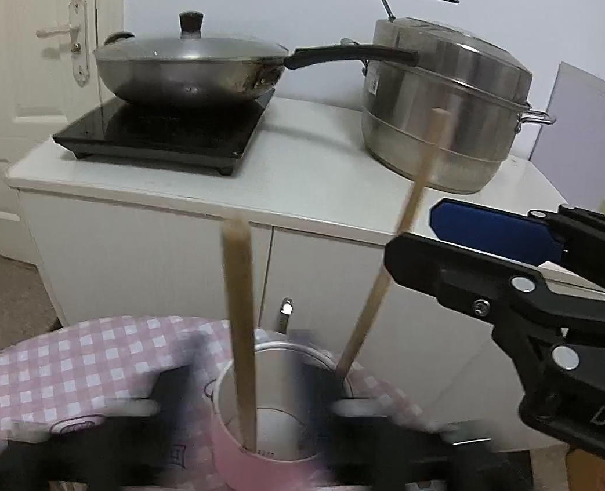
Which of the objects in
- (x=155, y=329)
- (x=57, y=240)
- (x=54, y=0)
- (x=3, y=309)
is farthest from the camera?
(x=3, y=309)

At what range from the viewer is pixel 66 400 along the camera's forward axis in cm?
24.3

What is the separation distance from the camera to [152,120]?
47.9cm

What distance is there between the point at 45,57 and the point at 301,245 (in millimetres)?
911

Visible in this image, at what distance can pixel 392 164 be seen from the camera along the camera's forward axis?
54.4 centimetres

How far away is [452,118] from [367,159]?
16.6 cm

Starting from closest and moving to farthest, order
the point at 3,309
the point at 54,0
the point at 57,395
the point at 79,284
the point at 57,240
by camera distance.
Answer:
1. the point at 57,395
2. the point at 57,240
3. the point at 79,284
4. the point at 54,0
5. the point at 3,309

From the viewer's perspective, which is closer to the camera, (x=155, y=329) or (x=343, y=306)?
(x=155, y=329)

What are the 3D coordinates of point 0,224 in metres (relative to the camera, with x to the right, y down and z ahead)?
(-1.220, -0.096, 1.080)

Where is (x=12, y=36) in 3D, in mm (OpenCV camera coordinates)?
(-800, -625, 643)

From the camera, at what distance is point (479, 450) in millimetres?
69

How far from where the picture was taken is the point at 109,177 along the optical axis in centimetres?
41.2

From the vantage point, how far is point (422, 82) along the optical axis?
1.465 feet

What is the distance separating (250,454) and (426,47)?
1.639 feet

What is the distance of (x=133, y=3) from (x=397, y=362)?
0.943 metres

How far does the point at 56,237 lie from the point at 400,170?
53.8 centimetres

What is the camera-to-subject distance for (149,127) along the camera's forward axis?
0.458 meters

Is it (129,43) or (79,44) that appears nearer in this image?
(129,43)

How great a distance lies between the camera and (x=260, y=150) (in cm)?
53.1

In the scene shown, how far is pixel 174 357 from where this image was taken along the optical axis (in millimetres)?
308

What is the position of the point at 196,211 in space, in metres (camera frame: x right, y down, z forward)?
(-0.123, -0.041, 0.406)

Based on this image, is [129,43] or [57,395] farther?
[129,43]

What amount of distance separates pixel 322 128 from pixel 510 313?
61.7cm
